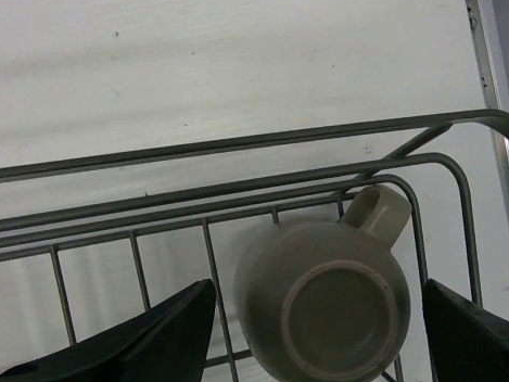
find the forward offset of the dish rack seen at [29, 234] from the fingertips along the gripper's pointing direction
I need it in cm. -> 3.2 centimeters.
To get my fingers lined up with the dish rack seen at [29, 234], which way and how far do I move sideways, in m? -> Left by 0.126 meters.
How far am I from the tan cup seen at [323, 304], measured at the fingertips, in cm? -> 1.4 centimeters.
